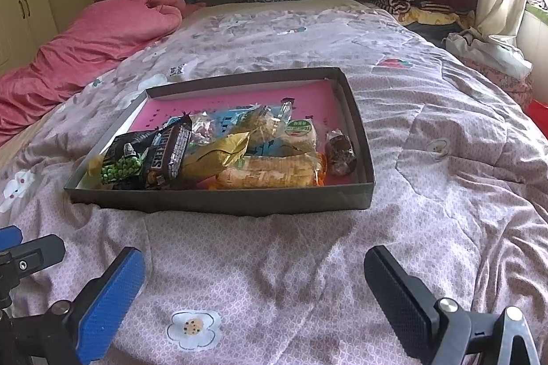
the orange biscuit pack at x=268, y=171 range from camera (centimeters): 22
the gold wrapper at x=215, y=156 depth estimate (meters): 0.19
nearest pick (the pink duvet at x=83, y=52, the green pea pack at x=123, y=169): green pea pack
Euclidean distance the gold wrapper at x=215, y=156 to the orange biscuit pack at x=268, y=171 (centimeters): 5
